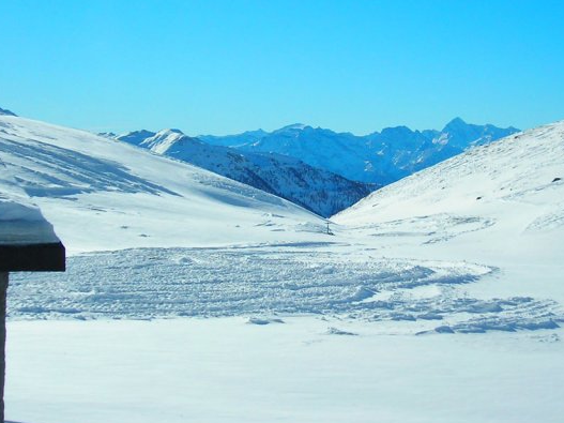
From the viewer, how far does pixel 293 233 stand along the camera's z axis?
30.1 metres

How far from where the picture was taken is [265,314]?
45.5 feet

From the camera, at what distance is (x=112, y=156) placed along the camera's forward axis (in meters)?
48.9

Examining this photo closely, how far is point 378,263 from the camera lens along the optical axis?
2021cm

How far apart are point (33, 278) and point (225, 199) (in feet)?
91.9

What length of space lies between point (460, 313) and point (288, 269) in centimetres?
661

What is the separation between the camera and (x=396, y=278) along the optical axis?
17.4m

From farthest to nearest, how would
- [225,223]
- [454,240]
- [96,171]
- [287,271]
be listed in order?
[96,171]
[225,223]
[454,240]
[287,271]

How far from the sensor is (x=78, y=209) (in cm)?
3086

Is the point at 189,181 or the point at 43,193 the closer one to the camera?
the point at 43,193

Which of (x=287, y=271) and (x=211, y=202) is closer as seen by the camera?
(x=287, y=271)

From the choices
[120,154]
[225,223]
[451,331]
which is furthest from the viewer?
[120,154]

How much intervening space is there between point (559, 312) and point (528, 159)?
37868mm

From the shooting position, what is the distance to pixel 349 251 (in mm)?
24341

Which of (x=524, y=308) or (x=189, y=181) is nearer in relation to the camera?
(x=524, y=308)

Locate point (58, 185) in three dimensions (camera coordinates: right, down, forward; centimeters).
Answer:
(-1016, -125, 3515)

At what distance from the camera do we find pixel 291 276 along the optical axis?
17981mm

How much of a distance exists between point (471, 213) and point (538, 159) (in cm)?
1635

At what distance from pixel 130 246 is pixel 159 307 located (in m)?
9.20

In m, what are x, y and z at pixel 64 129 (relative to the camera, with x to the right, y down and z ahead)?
(-16.60, -6.48, 58.73)

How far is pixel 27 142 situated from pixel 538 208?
96.3 ft

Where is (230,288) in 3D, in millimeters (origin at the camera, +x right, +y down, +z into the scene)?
(-1086, 1676, 16419)

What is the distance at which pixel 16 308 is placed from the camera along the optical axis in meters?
14.2
